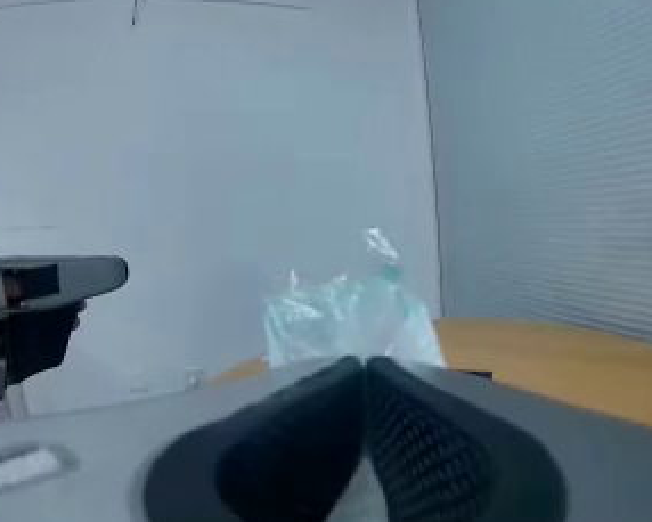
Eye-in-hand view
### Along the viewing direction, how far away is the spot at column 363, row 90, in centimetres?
159.9

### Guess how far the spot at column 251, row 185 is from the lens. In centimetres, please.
153.1

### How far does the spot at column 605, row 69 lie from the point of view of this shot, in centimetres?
61.4

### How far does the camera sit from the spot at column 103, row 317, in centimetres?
144.5

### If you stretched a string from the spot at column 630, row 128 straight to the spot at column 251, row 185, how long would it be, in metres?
1.423

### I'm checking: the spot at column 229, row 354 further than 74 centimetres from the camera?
Yes.

